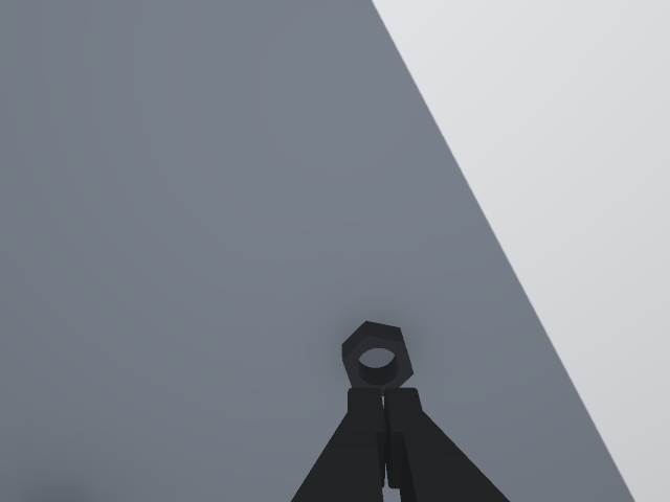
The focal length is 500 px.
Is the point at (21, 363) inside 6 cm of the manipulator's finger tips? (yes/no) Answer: No
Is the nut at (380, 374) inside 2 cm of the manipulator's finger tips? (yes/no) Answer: No
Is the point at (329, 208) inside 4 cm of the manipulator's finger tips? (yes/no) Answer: No
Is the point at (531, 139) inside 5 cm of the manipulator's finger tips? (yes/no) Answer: No
